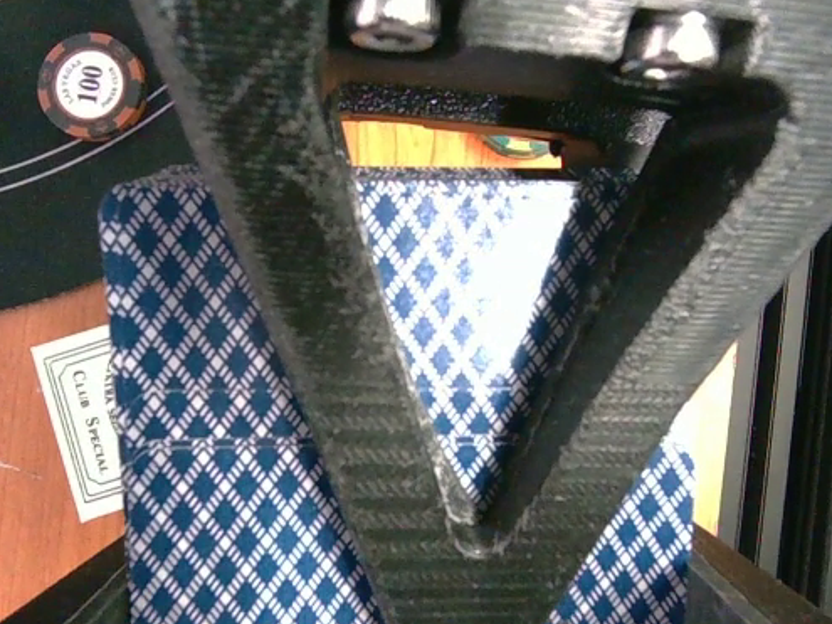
Prompt: Am I right that the chip at column 93, row 81 is wider than 3.1 cm? Answer yes or no.
Response: yes

